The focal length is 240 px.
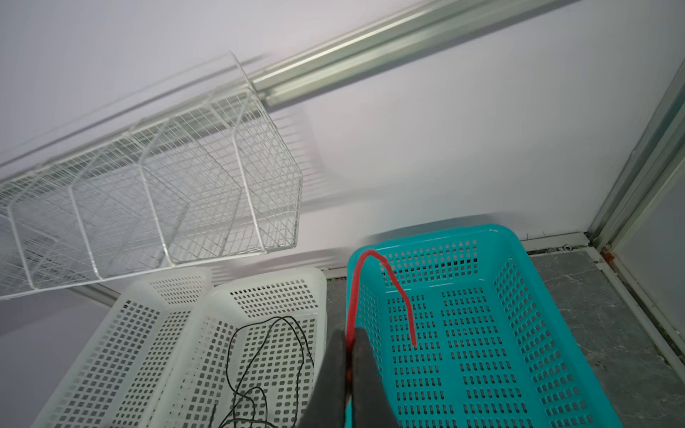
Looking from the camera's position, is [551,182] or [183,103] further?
[551,182]

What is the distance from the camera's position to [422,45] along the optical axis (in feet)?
0.76

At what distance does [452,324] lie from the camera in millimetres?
399

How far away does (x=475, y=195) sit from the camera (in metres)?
0.40

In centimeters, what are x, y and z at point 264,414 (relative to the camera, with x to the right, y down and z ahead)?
(-13.6, 32.5, 39.9)

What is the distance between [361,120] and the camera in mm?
321

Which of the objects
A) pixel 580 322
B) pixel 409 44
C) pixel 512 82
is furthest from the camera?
pixel 580 322

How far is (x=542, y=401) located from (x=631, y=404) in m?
0.10

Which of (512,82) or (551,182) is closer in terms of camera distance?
(512,82)

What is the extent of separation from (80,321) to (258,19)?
0.89m

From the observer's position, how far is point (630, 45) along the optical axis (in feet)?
0.82

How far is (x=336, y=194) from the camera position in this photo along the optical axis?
415 mm

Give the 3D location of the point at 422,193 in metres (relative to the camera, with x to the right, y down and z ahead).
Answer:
(0.129, -0.019, 0.406)

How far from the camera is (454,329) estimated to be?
0.39 meters

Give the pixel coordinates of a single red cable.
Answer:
(354,293)

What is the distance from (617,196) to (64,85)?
0.77 metres

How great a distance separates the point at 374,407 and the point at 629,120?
45.2 centimetres

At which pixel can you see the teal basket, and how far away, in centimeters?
[444,235], 39.0 centimeters

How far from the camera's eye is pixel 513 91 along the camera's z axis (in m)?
0.28
